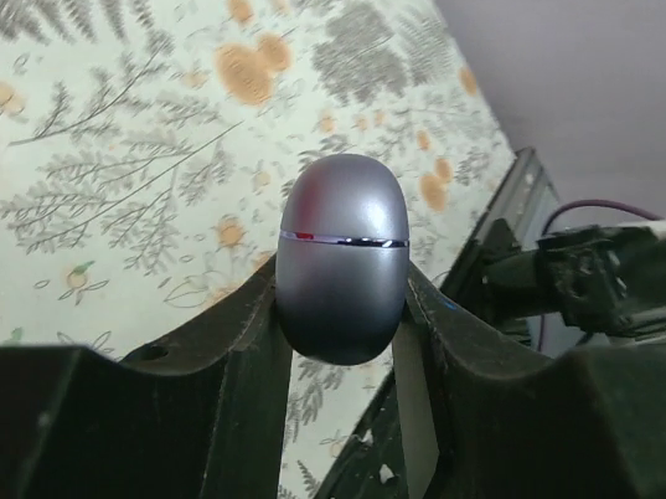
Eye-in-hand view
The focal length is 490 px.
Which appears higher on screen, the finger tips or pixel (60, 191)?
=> Pixel (60, 191)
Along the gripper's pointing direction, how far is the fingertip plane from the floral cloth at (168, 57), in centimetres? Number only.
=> 17.9
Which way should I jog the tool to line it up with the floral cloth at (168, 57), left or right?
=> left
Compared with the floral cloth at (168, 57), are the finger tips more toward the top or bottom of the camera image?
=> Bottom
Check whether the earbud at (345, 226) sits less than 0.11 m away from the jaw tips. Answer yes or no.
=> Yes
